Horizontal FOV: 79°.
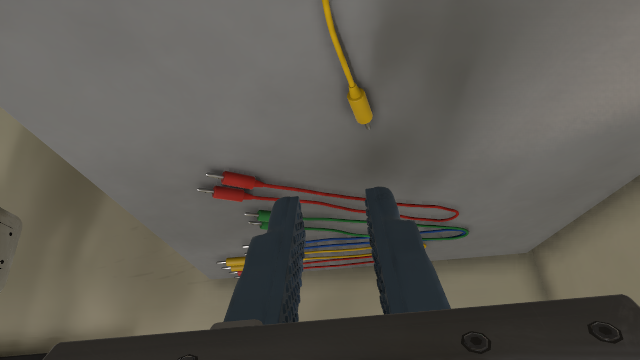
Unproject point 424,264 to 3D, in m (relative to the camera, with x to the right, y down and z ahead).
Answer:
(0.029, 0.023, 0.107)

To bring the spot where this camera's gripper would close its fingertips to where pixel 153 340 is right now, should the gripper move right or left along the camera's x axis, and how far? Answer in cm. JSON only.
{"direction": "left", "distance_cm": 3.8}

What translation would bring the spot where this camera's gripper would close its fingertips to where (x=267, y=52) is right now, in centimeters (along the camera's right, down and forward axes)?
(-3.8, -9.3, 7.9)

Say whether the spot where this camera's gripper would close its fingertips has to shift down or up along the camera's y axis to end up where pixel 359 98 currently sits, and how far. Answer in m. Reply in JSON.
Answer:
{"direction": "up", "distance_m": 0.070}

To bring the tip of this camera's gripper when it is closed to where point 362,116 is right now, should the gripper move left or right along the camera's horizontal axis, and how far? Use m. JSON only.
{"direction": "right", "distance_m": 0.025}

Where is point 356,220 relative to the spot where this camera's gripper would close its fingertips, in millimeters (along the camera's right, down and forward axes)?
(41, 38, 338)

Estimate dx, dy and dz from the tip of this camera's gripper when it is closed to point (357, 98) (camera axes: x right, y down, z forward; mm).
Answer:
(20, -70, 109)

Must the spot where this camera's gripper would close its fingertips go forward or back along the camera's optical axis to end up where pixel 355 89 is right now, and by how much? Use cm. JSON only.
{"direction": "forward", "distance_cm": 10.3}

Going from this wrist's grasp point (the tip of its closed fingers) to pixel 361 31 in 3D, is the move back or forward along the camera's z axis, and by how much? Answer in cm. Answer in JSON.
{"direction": "forward", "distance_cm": 7.0}

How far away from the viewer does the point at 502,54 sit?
0.259 meters

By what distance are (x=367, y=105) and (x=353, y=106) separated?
0.011m

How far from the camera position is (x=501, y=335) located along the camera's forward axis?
66mm

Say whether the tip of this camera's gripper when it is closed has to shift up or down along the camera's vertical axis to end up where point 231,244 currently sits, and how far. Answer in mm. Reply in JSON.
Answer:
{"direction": "down", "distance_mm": 77}

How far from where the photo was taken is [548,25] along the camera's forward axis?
24.0cm

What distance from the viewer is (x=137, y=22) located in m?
0.216

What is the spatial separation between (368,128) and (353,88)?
52 mm

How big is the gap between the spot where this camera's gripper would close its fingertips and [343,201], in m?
0.287

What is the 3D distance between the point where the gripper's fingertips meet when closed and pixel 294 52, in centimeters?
12.5

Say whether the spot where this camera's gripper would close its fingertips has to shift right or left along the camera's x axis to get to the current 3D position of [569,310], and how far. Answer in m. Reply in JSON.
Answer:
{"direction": "right", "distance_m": 0.038}
